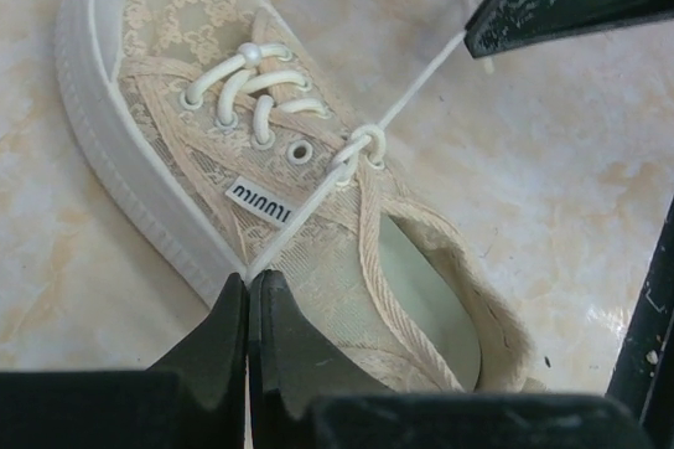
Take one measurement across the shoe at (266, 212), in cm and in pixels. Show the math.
True size ≈ 9.6 cm
Opposite edges: (198, 292), (354, 111)
Apparent size = √((354 − 198)² + (292 − 111)²) = 239 px
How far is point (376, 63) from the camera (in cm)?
29.6
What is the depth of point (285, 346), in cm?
9.2
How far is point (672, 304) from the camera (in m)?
0.32
